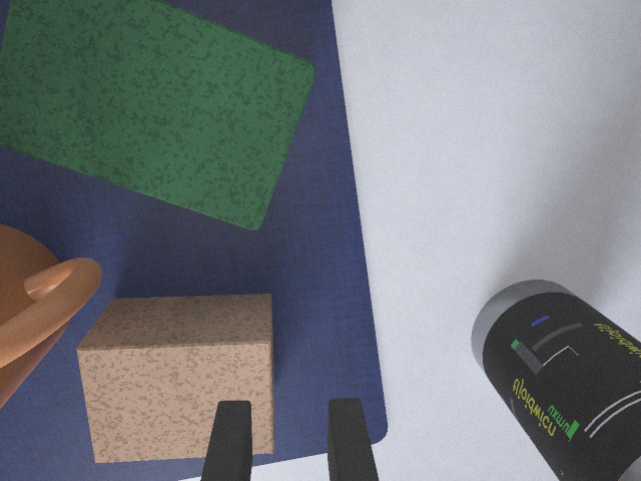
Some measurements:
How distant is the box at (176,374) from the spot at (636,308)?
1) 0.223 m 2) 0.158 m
1
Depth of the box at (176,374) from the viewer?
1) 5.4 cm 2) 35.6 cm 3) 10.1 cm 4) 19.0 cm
4
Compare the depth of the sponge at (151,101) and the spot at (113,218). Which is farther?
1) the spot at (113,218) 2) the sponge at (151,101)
1
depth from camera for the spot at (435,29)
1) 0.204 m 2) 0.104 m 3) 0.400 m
1
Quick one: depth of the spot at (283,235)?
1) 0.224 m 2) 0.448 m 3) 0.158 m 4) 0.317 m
1
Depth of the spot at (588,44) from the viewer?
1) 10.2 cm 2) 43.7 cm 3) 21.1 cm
3
